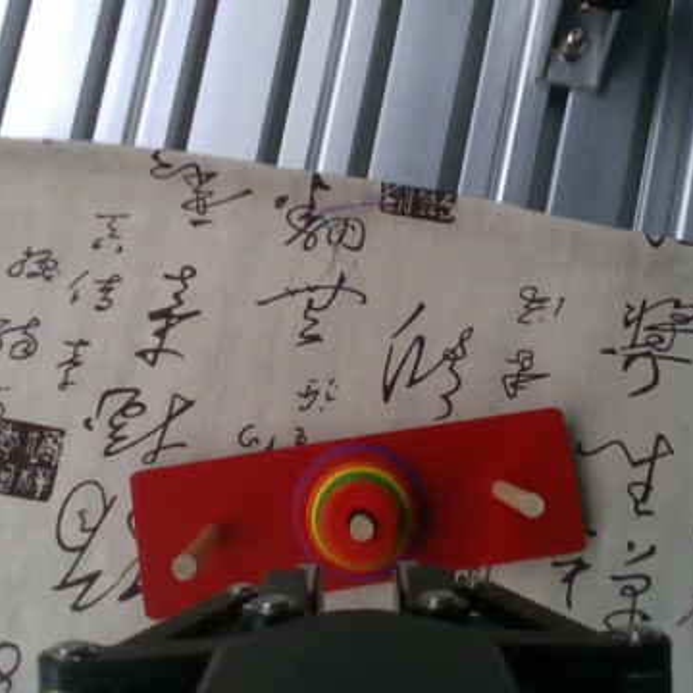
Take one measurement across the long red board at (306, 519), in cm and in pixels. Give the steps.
Real size ≈ 17.6 cm
Edges: (138, 546), (575, 477)
Apparent size = √((575 − 138)² + (546 − 477)²) = 442 px
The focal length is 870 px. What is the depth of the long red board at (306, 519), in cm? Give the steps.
Depth = focal length × real size / apparent size = 870 × 17.6 / 442 = 34.6 cm
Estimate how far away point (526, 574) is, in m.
0.357
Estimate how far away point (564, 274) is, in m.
0.365
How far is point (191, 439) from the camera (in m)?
0.359
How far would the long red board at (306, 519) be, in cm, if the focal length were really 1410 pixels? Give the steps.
Depth = focal length × real size / apparent size = 1410 × 17.6 / 442 = 56.1 cm
